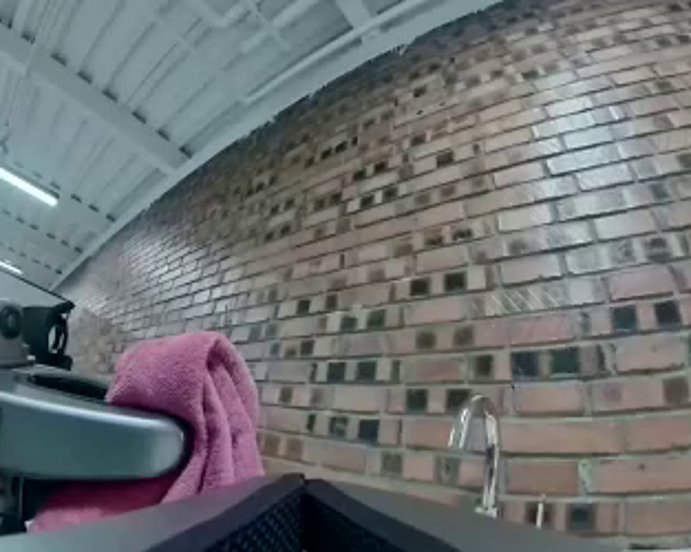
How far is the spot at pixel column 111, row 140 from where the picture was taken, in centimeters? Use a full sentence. The spot at pixel column 111, row 140 is at a depth of 226.9 centimeters.
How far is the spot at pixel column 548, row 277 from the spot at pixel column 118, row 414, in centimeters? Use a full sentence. Measured in 3D, the distance from the spot at pixel column 548, row 277 to the spot at pixel column 118, row 414 is 67.2 centimeters.
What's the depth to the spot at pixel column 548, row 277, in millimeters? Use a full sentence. The range from the camera to the spot at pixel column 548, row 277 is 585 millimeters.
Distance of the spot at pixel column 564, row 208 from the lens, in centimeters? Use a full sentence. The spot at pixel column 564, row 208 sits 62.6 centimeters from the camera.
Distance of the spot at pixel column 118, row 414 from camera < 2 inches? No.
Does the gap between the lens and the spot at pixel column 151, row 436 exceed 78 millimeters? Yes.
